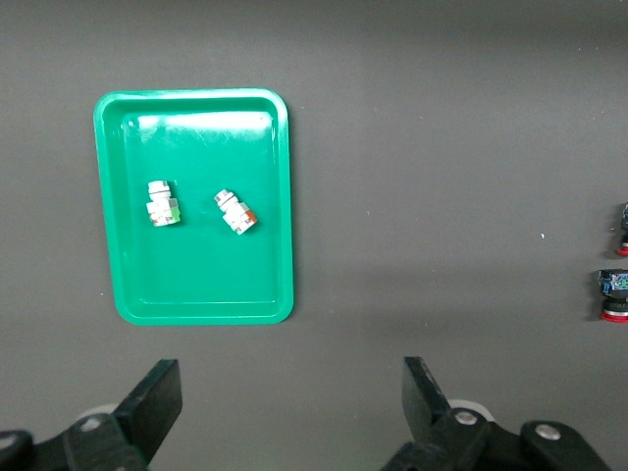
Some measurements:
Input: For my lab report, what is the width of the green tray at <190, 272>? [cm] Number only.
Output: 26.3
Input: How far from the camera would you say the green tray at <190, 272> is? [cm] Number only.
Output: 57.6
